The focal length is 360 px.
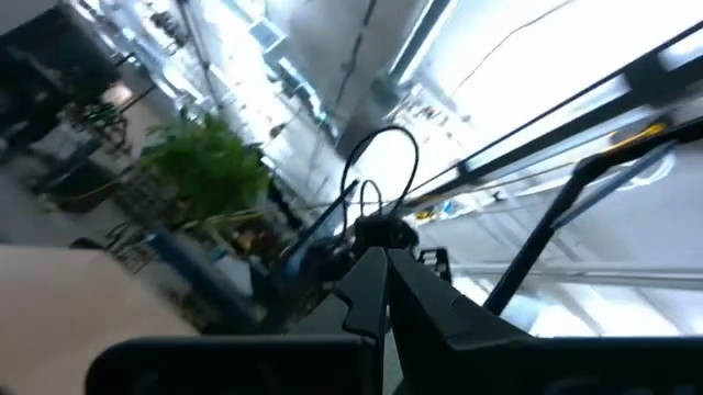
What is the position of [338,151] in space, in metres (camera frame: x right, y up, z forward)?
(-0.171, 0.532, 3.888)

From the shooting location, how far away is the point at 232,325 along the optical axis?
39.46 inches

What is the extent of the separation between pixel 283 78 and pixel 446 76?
1.875 meters

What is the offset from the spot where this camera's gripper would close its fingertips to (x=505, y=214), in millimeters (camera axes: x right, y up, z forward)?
(1176, -89, 2673)

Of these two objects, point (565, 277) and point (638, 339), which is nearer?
point (638, 339)

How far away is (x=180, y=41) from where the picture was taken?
4.043 metres

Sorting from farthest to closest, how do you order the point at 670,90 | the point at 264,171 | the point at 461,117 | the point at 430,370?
the point at 461,117, the point at 670,90, the point at 264,171, the point at 430,370

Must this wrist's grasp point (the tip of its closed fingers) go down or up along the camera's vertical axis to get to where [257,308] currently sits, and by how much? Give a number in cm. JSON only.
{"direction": "down", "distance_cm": 31.6}

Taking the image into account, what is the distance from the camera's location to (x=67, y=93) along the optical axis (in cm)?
330.2

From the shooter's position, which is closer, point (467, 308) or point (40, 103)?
point (467, 308)

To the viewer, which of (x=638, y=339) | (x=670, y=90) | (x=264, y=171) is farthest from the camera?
(x=670, y=90)

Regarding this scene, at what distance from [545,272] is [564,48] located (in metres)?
1.936

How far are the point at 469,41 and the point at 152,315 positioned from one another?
86.34 inches

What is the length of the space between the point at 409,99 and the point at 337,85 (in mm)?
846

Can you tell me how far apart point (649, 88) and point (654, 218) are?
1021 millimetres

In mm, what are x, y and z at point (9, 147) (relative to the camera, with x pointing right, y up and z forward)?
(-2957, 456, 3018)

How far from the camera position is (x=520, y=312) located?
3.211 metres

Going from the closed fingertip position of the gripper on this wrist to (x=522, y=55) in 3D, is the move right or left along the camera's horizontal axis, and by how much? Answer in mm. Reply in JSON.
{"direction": "right", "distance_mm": 899}

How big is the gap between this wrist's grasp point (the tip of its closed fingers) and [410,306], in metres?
0.033

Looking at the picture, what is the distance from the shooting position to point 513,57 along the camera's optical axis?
195.5 cm

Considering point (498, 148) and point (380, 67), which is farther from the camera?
point (380, 67)

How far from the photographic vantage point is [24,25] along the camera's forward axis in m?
3.228

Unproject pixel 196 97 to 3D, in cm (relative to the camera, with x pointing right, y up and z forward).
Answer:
(-187.8, 122.9, 419.1)

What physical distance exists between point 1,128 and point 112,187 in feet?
3.030

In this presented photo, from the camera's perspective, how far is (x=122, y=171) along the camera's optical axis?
3.443 m

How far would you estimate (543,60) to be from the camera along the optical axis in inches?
72.56

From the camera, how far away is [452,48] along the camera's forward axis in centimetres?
222.4
